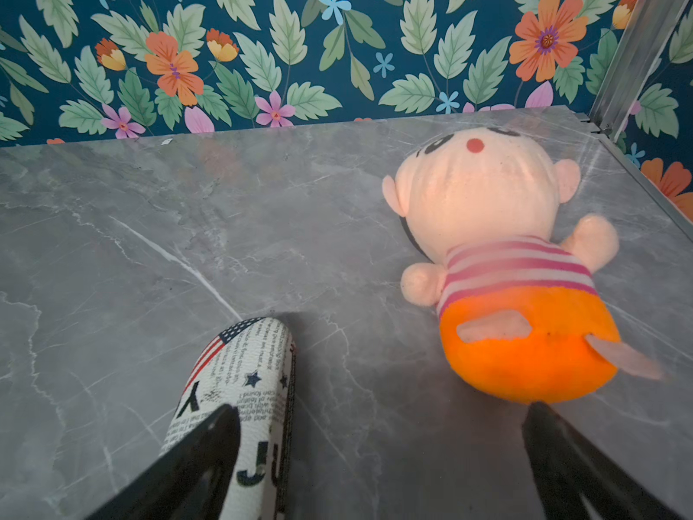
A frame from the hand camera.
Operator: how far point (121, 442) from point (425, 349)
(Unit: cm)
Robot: approx. 18.9 cm
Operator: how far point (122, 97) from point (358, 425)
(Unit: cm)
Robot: approx. 54.3 cm
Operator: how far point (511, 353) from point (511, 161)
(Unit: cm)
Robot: approx. 10.1 cm
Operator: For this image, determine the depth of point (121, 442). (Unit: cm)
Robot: approx. 18.5 cm
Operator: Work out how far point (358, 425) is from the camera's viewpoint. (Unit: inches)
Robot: approx. 6.6 in
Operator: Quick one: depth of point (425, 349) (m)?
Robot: approx. 0.190 m
